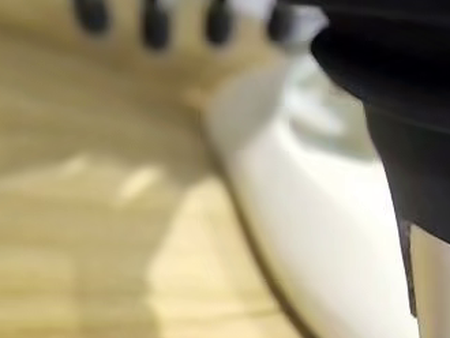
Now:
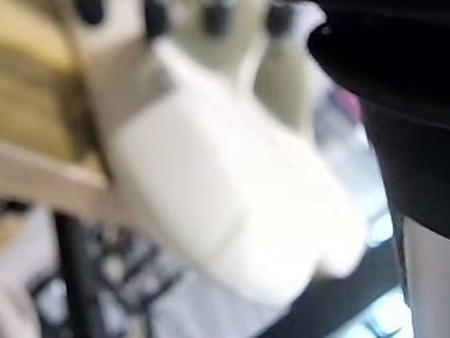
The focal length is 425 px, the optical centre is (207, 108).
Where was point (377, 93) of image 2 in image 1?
on the gripper
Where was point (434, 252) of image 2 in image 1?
on the gripper
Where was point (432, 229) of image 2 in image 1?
on the gripper
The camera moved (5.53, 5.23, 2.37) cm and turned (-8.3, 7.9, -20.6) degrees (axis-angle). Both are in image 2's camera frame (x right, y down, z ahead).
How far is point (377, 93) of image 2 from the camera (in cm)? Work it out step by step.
In image 1: it moves with the camera, so can't triangulate
Estimated depth ~ 7.3 cm
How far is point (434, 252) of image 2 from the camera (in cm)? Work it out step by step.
In image 1: it moves with the camera, so can't triangulate
Estimated depth ~ 9.5 cm
